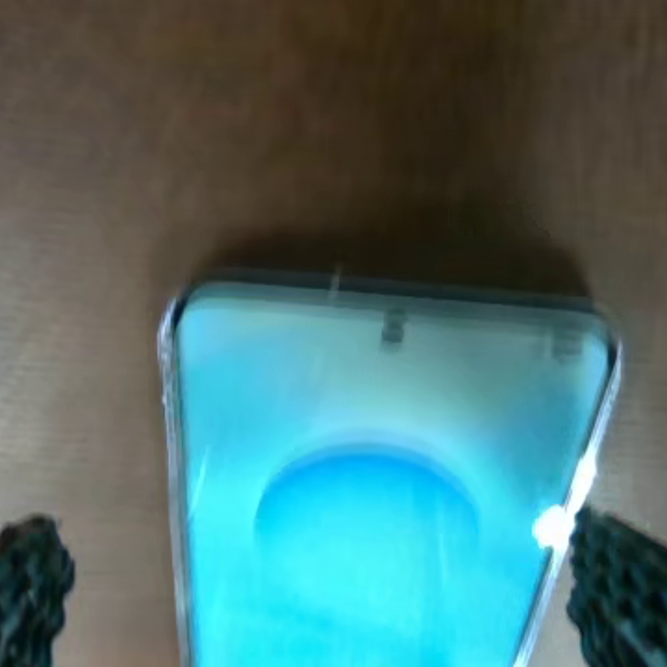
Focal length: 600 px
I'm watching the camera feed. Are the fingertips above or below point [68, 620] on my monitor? Above.
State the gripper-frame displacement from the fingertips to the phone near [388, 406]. 11 millimetres to the right / 19 millimetres up / 12 millimetres forward.
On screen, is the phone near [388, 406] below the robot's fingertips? No.
